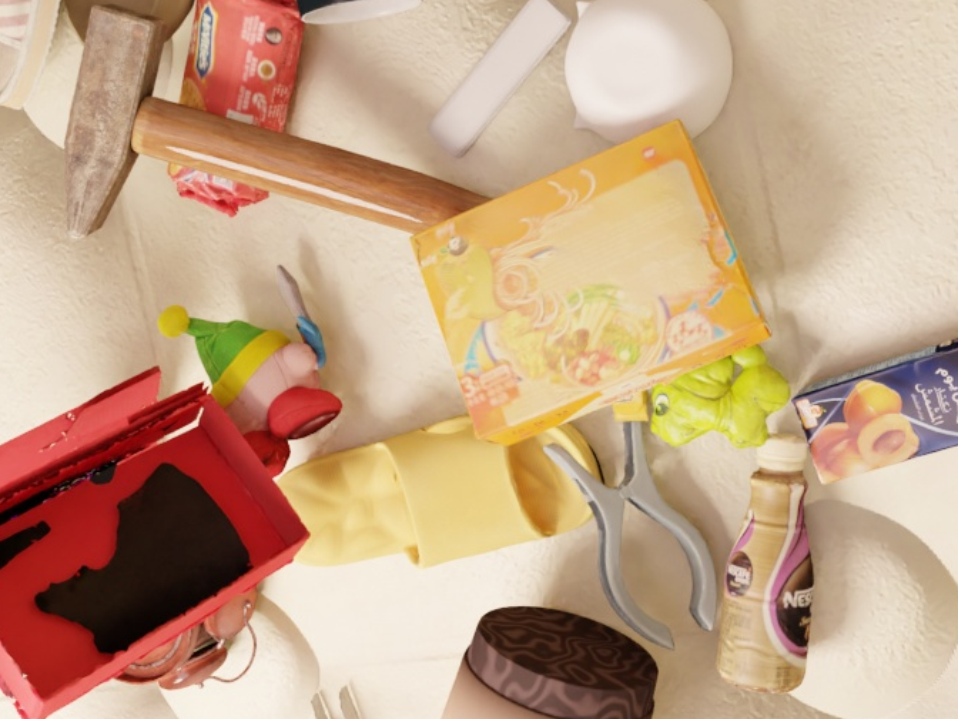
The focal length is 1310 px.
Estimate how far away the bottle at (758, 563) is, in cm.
87.3
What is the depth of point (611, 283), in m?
0.813
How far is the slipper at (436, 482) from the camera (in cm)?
94.0
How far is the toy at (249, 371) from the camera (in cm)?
96.5
